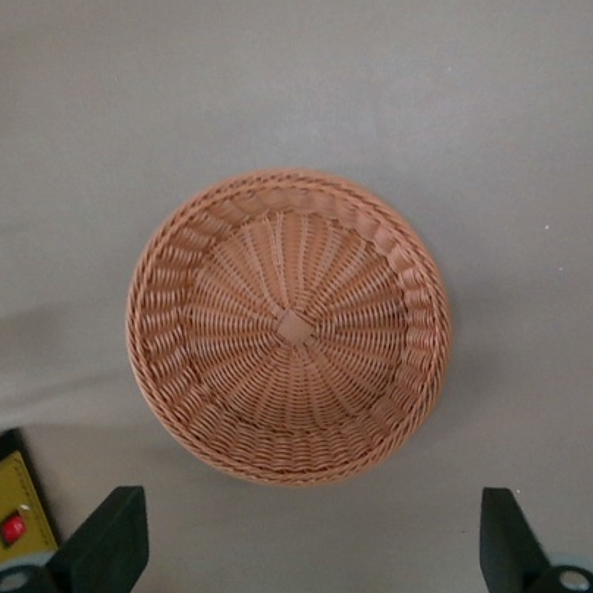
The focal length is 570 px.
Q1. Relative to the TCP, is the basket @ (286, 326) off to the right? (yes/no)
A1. no

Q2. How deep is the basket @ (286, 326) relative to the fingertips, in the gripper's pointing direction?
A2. The along-axis distance from the fingertips to the basket @ (286, 326) works out to 0.390 m.

